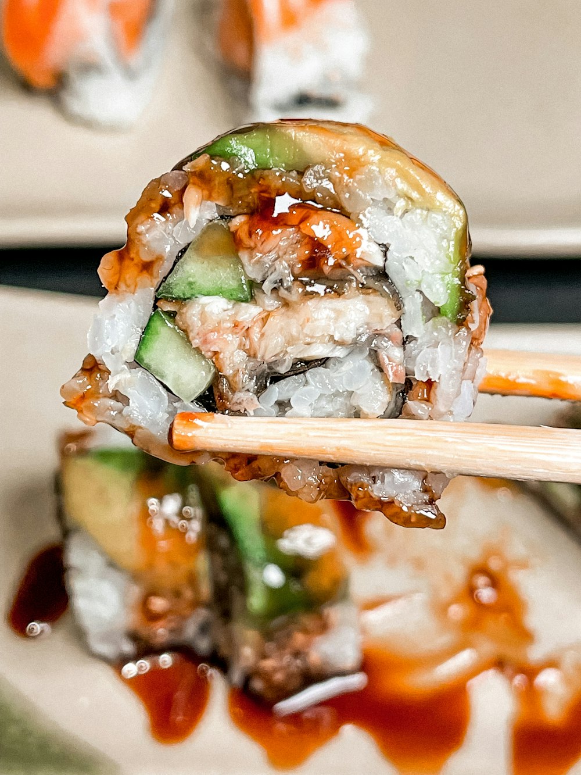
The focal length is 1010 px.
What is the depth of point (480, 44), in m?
0.191
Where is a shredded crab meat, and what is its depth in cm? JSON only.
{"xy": [284, 328], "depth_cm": 11.1}
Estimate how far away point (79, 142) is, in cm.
18.6
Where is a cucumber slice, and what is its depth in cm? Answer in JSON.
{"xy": [174, 358], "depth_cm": 11.4}
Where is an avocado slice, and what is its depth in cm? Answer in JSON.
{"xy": [257, 550], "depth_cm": 15.2}
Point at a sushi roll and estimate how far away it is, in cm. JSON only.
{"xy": [290, 303], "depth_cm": 11.2}
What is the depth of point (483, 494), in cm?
17.3
